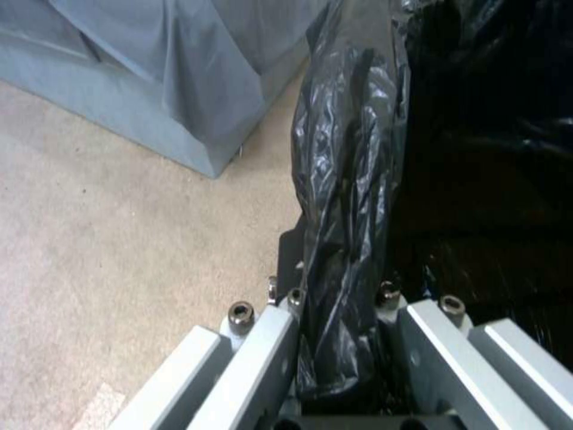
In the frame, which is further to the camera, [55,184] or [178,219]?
[55,184]

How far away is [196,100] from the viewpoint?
1.518ft

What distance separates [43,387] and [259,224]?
1.262 ft

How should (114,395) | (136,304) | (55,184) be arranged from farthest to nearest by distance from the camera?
(55,184) → (136,304) → (114,395)

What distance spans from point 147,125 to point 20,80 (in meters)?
0.595

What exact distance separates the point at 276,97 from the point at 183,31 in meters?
0.338

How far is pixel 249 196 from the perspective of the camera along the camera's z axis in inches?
23.41

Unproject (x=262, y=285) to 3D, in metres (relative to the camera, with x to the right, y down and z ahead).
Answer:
(-0.041, 0.081, 0.492)

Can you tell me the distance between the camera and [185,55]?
16.89 inches

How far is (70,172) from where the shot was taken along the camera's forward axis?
27.33 inches

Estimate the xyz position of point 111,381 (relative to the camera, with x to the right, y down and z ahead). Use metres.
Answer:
(-0.264, 0.181, 0.437)

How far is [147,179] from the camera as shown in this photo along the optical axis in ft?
2.141

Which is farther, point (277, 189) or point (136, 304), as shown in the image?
point (277, 189)

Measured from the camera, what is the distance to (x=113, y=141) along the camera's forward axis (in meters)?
0.734

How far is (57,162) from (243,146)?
474mm

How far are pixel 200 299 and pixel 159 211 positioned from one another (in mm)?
198

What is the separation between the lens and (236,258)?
524 millimetres

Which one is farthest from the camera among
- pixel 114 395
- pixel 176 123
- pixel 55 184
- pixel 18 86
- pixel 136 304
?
pixel 18 86

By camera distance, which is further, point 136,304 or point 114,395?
point 136,304

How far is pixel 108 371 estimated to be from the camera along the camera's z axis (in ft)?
1.459

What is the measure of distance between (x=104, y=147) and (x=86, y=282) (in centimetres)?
31.1

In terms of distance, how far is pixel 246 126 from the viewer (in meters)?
0.659

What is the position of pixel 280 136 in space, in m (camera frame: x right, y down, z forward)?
(-0.017, -0.144, 0.673)
